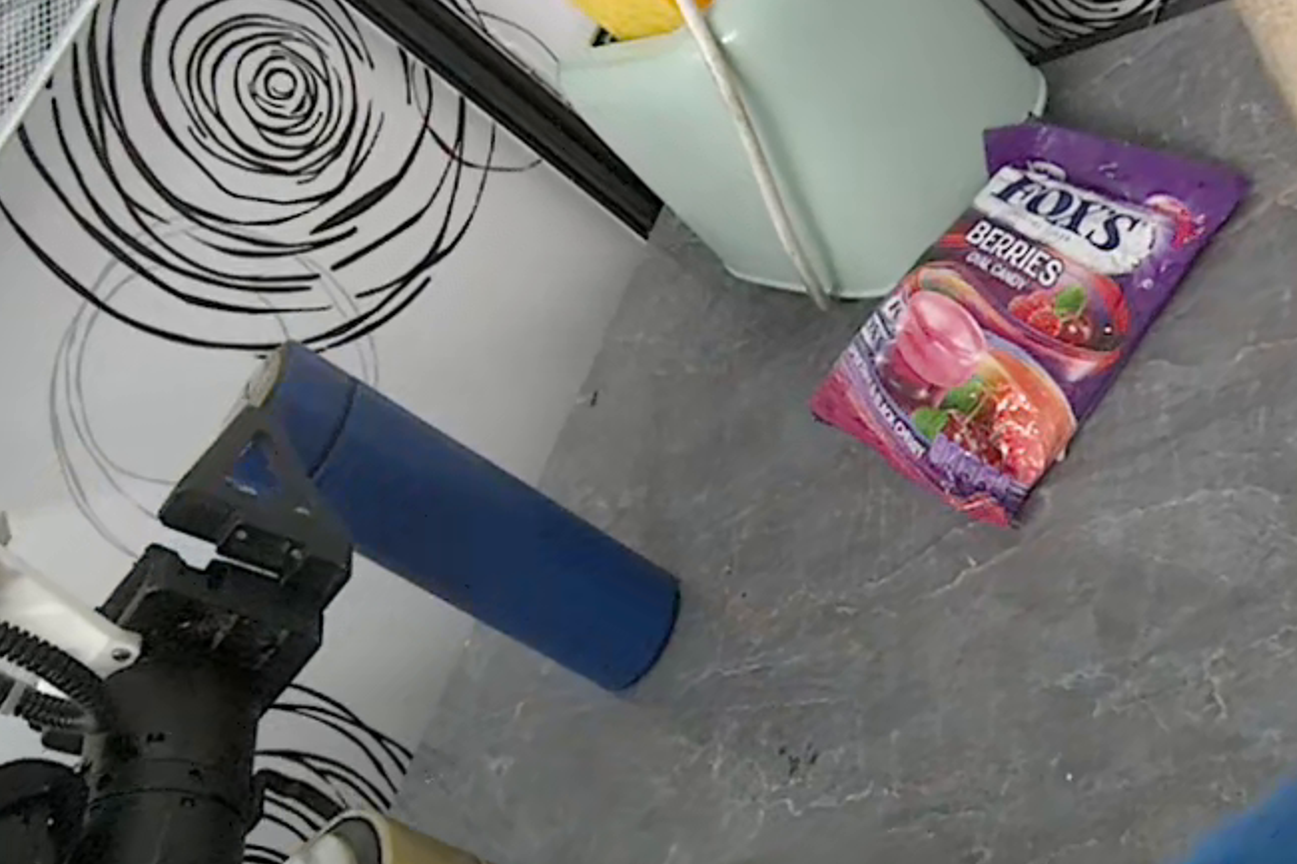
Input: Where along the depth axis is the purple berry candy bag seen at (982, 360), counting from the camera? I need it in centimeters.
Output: approximately 53.8 cm
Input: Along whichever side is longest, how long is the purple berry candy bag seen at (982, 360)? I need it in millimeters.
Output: approximately 162 mm
